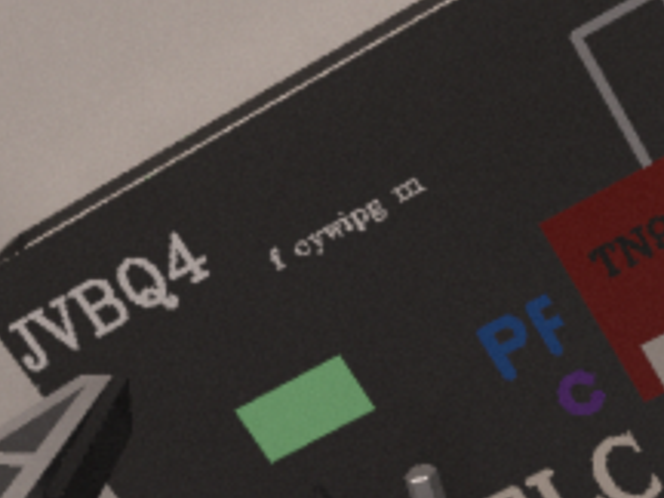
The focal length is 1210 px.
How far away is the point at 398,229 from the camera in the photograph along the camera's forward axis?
0.17 metres

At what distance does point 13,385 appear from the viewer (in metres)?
0.20

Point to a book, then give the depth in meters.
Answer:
(582,324), 0.167 meters

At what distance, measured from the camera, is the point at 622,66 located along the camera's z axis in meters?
0.15

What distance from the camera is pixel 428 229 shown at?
0.539ft

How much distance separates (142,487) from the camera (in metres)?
0.18

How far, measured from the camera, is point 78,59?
0.603 ft

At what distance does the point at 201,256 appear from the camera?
6.67 inches
